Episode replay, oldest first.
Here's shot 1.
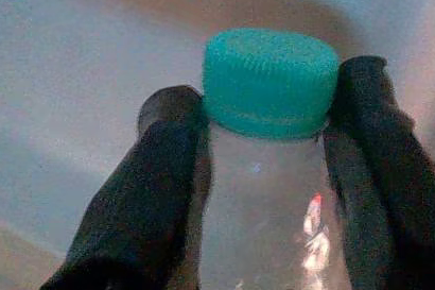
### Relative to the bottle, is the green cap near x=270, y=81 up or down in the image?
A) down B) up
B) up

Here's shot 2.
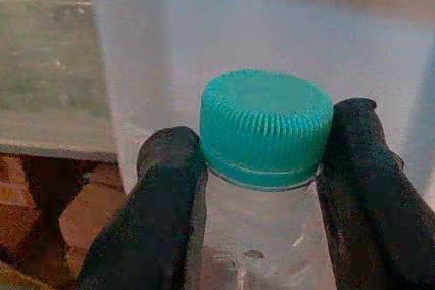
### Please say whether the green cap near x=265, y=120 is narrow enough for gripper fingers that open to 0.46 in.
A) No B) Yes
A) No

